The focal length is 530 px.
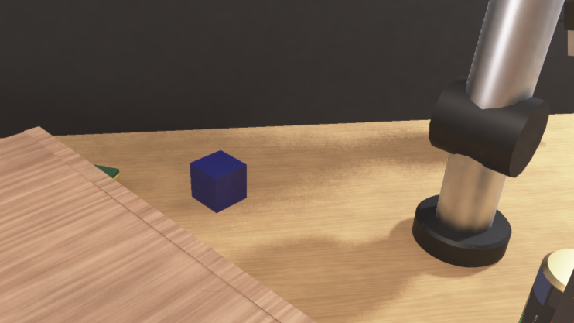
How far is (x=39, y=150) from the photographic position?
0.375 metres

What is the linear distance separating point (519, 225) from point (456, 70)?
34.5 centimetres

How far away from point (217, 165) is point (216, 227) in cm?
8.6

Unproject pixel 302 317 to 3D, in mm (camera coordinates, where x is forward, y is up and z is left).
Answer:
(249, -74, -7)

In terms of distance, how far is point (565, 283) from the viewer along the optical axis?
46.6 centimetres

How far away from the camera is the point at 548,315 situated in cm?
48.1

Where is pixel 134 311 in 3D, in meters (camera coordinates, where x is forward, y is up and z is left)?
(0.248, -0.071, 0.072)

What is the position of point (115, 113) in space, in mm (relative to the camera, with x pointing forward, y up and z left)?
(891, 82, 292)

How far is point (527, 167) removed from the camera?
0.863 meters

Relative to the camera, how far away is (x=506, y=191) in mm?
798

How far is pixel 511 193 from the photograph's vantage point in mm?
795

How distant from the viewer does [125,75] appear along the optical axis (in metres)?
0.861

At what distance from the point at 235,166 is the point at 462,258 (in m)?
0.312

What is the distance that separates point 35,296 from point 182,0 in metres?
0.648

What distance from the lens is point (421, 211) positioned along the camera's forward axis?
0.682 meters

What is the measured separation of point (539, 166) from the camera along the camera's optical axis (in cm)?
86.7
